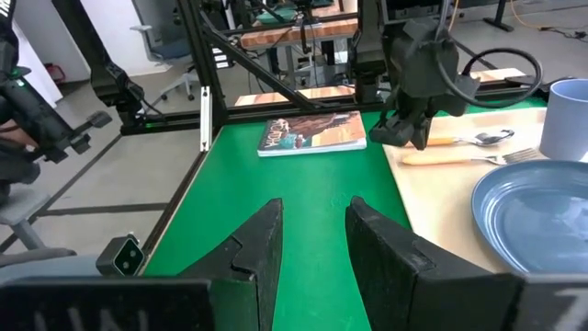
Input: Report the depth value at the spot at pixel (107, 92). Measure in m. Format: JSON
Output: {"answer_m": 0.702}
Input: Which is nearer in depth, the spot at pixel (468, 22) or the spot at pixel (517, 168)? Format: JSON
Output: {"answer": "spot at pixel (517, 168)"}
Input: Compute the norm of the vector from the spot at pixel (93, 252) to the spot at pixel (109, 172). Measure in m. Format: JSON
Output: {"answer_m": 0.870}
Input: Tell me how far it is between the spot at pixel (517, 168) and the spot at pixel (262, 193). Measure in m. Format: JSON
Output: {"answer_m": 0.388}
